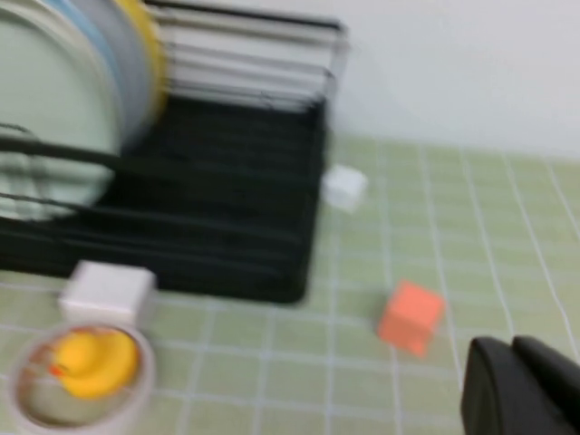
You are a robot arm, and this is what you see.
Could you tell me the width of the orange cube? Round it.
=> 4 centimetres
Any idea how far the orange cube at pixel (413, 312) is from the yellow duck at pixel (95, 362)?
a) 51 centimetres b) 24 centimetres
=> b)
I'm about to grab the yellow duck. How wide is it?
a) 10 centimetres b) 3 centimetres c) 6 centimetres
=> c)
In three-dimensional space, how far apart are the rack at pixel (208, 204) and the plate at pixel (53, 95)?
a) 26 centimetres b) 11 centimetres c) 17 centimetres d) 41 centimetres
=> c)
